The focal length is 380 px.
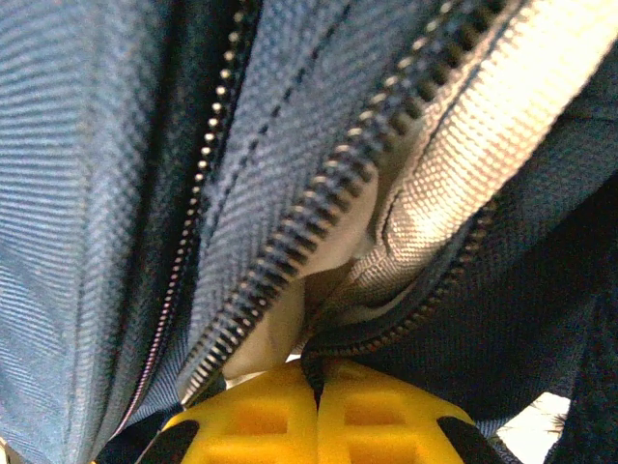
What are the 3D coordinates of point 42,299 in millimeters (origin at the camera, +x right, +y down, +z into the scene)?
(-50, 12, 69)

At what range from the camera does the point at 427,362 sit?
8.5 cm

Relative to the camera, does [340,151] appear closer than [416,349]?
Yes

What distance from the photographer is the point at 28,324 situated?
7.4 cm

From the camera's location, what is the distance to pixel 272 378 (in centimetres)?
7.8

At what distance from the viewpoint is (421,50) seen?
0.044 meters

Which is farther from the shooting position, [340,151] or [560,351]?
[560,351]

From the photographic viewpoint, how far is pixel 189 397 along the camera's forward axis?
2.87 inches

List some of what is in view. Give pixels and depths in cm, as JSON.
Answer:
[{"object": "fabric", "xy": [97, 145], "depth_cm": 5.1}]

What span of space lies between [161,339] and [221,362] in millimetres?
19

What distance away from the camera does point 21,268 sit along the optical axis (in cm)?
6.7

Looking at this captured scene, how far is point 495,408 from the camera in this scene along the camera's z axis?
0.303 ft

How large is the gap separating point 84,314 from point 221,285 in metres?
0.025

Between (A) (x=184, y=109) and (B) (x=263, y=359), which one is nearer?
(A) (x=184, y=109)

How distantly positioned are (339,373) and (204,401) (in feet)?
0.093

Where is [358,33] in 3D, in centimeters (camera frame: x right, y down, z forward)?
(0.6, -2.3, 4.4)

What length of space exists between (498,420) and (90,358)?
0.312ft

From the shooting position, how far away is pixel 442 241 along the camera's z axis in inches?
2.47
